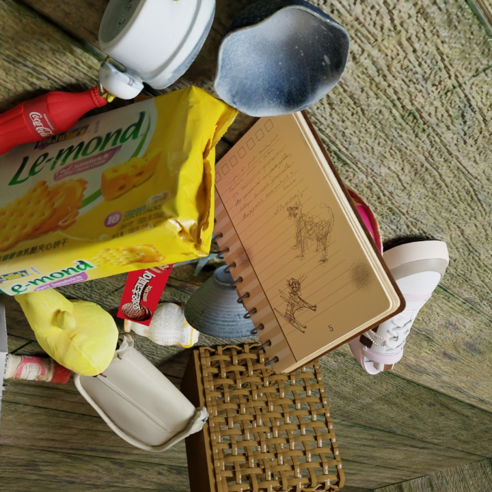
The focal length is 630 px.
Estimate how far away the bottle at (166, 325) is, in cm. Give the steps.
Edges: (124, 325), (199, 333)
True size across the line of sight ≈ 11.1 cm
Apparent size = √((199 - 124)² + (333 - 325)²) = 75 px
Distance from the camera = focal length · true size / apparent size = 630 · 11.1 / 75 = 93.2 cm
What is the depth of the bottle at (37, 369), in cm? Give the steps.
Edges: (5, 366), (71, 372)
True size across the line of sight ≈ 10.7 cm
Apparent size = √((71 - 5)² + (372 - 366)²) = 66 px
Distance from the camera = focal length · true size / apparent size = 630 · 10.7 / 66 = 102.1 cm
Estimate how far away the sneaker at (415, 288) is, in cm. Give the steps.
Edges: (436, 240), (368, 373)
True size across the line of sight ≈ 22.2 cm
Apparent size = √((436 - 368)² + (373 - 240)²) = 149 px
Distance from the camera = focal length · true size / apparent size = 630 · 22.2 / 149 = 93.9 cm
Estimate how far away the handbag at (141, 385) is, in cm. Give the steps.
Edges: (115, 351), (199, 431)
True size across the line of sight ≈ 18.5 cm
Apparent size = √((199 - 115)² + (431 - 351)²) = 116 px
Distance from the camera = focal length · true size / apparent size = 630 · 18.5 / 116 = 100.5 cm
